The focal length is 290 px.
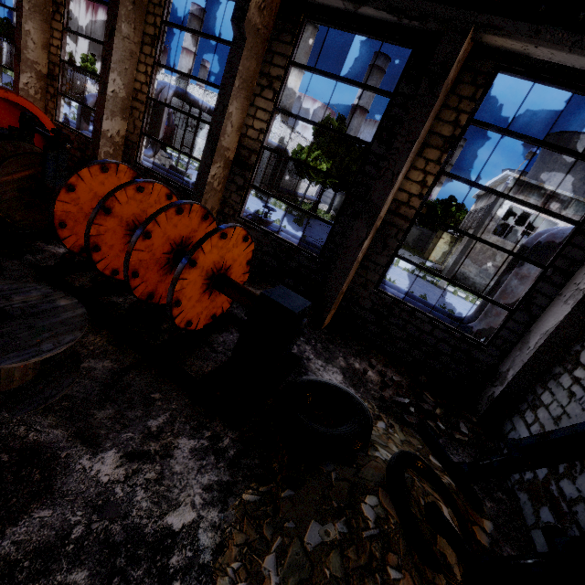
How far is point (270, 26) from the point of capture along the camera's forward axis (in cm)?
720

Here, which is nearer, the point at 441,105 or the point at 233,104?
the point at 441,105

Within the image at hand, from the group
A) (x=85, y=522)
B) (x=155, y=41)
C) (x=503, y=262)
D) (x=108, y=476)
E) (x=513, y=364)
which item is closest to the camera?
(x=85, y=522)

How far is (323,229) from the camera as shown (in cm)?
2708

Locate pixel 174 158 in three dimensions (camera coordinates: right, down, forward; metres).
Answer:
(-12.44, -14.08, 30.75)

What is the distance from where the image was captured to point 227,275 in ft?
15.9

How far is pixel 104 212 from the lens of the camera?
4.53 meters

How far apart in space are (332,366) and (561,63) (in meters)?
6.78

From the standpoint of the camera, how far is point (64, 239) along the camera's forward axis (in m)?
5.11

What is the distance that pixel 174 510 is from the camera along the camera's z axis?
2.80 meters

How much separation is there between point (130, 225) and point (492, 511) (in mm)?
7309

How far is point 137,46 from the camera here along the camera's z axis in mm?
8922

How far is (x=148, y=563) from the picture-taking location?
2.41 metres

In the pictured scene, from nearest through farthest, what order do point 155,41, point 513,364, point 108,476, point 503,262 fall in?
point 108,476 → point 513,364 → point 155,41 → point 503,262

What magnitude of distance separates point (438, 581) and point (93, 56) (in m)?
94.9

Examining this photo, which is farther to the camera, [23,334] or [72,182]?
[72,182]

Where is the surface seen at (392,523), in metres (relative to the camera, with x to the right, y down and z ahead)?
(0.99, 2.28, 2.89)

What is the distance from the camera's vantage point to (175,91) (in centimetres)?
1758

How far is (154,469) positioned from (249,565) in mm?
1289

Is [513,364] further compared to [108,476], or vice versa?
[513,364]

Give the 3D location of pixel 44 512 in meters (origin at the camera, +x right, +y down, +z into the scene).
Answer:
(-2.06, 1.83, 2.43)

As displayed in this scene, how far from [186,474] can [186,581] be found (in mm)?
889

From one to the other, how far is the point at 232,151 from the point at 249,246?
450 cm
